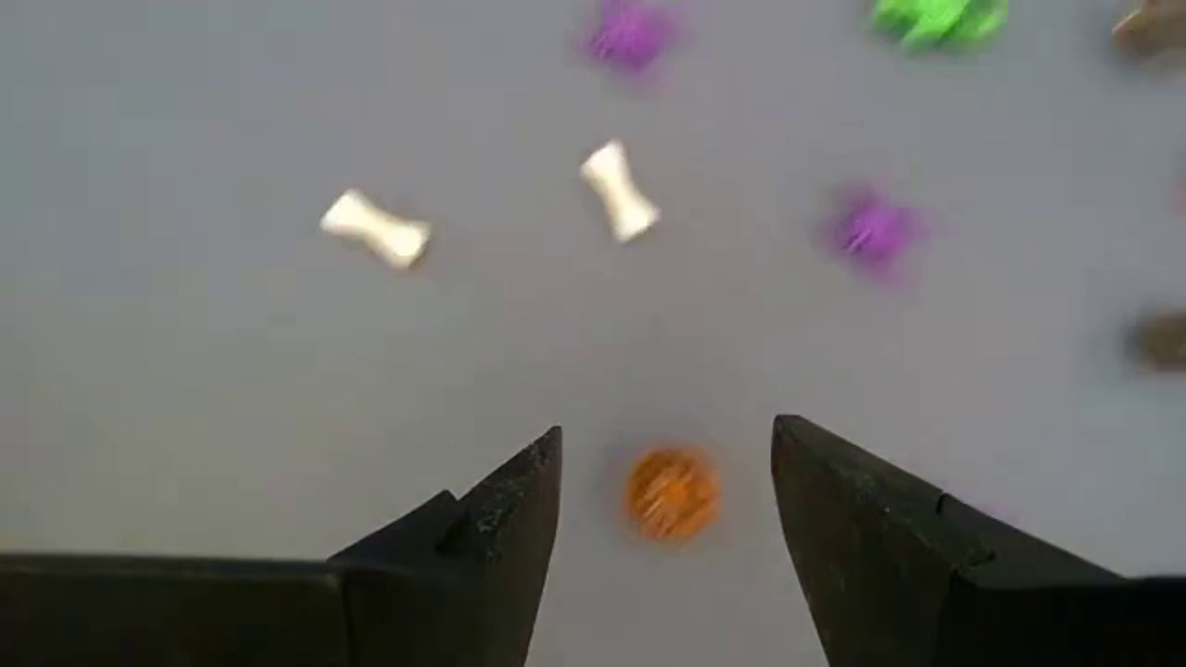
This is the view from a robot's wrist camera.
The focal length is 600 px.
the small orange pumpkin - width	24 mm
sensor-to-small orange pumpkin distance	150 mm
